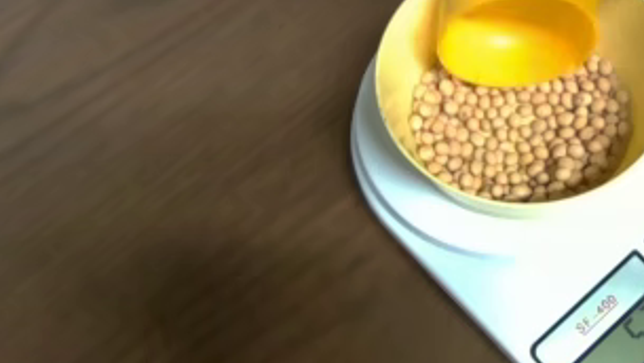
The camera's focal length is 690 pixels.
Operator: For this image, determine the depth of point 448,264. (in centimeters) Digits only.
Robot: 30.8
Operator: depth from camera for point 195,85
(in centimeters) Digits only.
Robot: 40.7
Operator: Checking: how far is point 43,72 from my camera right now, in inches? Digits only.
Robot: 17.1
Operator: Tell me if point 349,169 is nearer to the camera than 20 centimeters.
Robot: No.
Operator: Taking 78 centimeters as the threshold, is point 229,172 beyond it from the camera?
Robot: No.
